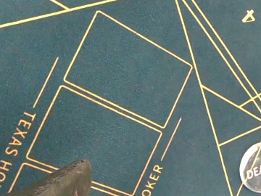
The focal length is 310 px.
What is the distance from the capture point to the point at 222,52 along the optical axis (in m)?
0.279

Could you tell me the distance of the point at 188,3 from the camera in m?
0.270

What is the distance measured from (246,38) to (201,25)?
0.046m

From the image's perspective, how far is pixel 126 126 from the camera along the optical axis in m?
0.260

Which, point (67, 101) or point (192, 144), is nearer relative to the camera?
point (67, 101)

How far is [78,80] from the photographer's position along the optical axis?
25.1cm

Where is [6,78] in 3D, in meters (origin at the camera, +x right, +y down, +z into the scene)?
(-0.085, -0.013, 0.240)

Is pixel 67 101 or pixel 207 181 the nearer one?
pixel 67 101

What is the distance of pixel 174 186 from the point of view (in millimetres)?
270

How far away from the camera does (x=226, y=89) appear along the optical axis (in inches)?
11.03

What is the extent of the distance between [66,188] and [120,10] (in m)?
0.168

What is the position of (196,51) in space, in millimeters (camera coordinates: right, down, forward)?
(58, -41, 273)

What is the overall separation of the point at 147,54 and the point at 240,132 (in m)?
0.114

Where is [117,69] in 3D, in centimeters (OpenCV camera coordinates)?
(-0.9, -2.2, 25.8)

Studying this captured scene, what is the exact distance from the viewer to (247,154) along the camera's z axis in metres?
0.286

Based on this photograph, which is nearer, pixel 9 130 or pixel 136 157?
pixel 9 130

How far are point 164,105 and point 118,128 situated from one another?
0.141 ft

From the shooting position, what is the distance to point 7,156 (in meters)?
0.240

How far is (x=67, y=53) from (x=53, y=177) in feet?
0.464

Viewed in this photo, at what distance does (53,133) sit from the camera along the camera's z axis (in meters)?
0.247

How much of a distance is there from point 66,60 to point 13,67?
36mm
